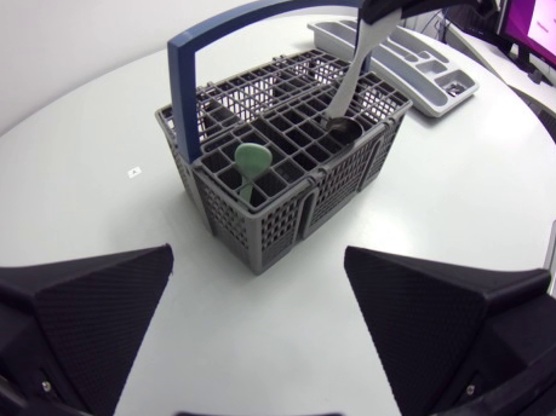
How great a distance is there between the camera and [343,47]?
48.9 cm

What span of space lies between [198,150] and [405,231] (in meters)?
0.25

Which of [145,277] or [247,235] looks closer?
[145,277]

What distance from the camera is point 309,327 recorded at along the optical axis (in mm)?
242

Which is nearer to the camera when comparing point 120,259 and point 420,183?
point 120,259

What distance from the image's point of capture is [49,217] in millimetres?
284

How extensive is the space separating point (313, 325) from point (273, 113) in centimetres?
19.7

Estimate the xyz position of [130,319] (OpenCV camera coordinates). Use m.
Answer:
(-0.048, 0.039, 0.077)

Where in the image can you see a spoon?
(351, 76)

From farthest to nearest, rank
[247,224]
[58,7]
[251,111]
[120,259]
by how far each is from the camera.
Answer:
[58,7], [251,111], [247,224], [120,259]

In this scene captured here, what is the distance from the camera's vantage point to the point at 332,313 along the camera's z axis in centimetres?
24.9

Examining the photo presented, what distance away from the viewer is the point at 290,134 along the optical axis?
0.21 meters

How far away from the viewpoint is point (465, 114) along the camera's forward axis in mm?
457

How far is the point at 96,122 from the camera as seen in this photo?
0.39m

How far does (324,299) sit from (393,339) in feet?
0.60

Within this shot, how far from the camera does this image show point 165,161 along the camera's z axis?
347mm

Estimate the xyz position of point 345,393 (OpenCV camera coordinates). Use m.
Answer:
(0.065, 0.171, 0.205)

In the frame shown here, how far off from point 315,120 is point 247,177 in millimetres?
87
